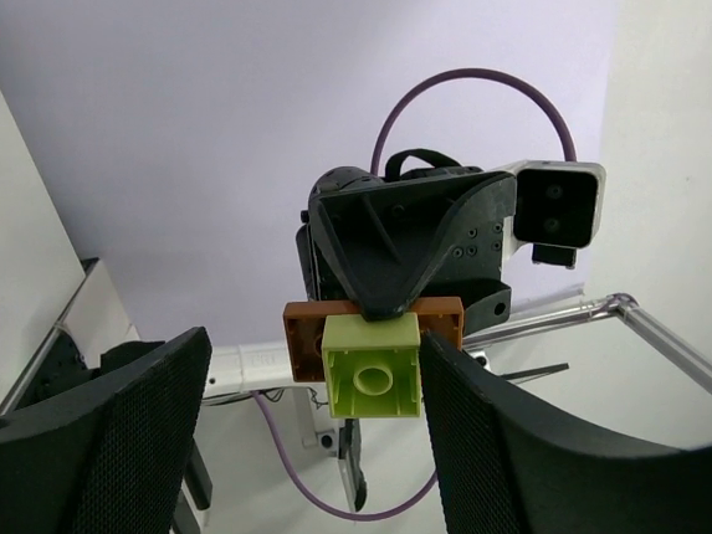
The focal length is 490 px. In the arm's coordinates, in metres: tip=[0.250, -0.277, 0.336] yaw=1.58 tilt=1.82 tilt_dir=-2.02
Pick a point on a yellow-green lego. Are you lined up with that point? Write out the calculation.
Yellow-green lego: at (369, 369)
Where the gripper would land if it went straight down: left of the image
Offset right in the image ≈ 0.013 m
Offset up in the image ≈ 0.019 m
Image right, in the arm's axes = (cos(yaw), sin(yaw)) = (cos(1.58), sin(1.58)) = (-0.009, 1.000)
Image up, in the arm's axes = (-sin(yaw), cos(yaw)) = (-1.000, -0.009)
Move = offset right × image right + offset up × image up = 0.013 × (-0.009, 1.000) + 0.019 × (-1.000, -0.009) = (-0.019, 0.013) m
Goal = tip + move = (0.250, -0.277) + (-0.019, 0.013) = (0.231, -0.264) m
Length of the move = √((-0.019)² + 0.013²) = 0.023 m
Lined up (within 0.02 m)? 0.023 ≥ 0.02, so no
